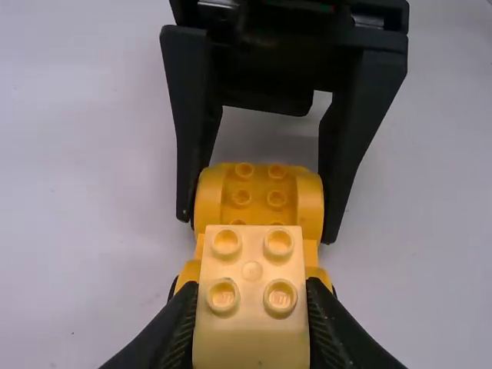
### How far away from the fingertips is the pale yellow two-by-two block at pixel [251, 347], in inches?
0.6 in.

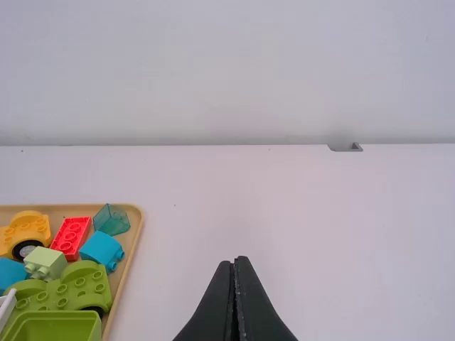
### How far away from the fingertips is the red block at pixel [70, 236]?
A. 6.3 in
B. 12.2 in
B

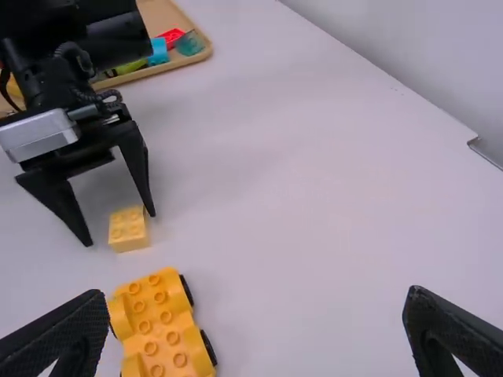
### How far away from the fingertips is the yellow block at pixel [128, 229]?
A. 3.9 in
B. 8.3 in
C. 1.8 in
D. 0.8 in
B

